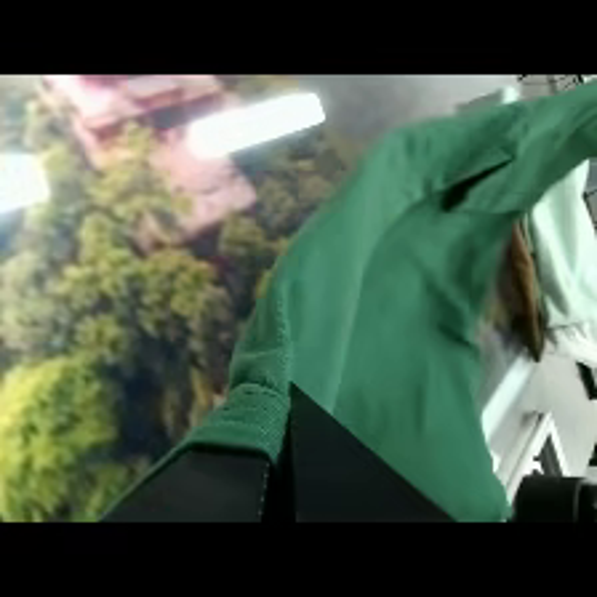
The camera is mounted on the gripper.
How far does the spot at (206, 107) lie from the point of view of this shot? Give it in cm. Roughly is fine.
50 cm
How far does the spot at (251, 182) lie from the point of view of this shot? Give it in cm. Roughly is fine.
53 cm
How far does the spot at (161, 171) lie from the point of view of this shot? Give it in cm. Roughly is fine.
46 cm
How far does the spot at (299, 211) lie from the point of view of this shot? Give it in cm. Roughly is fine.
57 cm
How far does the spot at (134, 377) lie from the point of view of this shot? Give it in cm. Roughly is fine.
41 cm
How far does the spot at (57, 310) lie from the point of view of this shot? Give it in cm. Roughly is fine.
38 cm
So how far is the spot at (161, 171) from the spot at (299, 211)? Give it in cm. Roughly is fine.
15 cm
